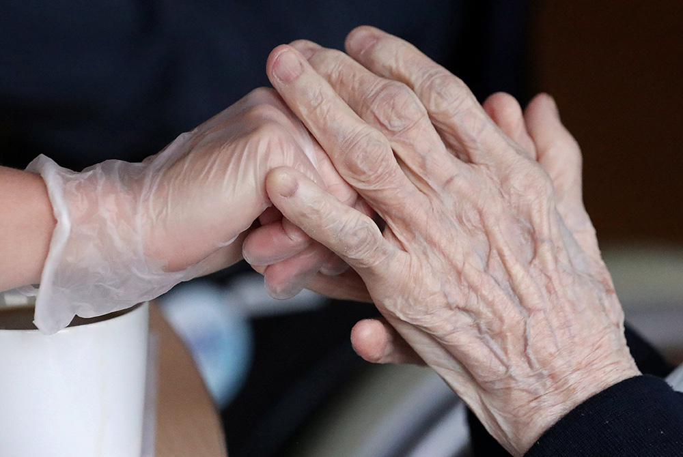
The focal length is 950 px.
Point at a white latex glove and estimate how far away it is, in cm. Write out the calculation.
Position in the image: (175, 211)
Endpoints: (25, 290), (317, 146)
Size in the image = √((317 - 25)² + (290 - 146)²) = 326 px
Physical size ≈ 14.5 cm
Distance = focal length · physical size / size in the image = 950 · 14.5 / 326 = 42.3 cm
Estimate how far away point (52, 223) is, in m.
0.407
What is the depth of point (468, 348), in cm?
47.4
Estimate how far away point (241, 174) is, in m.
0.422
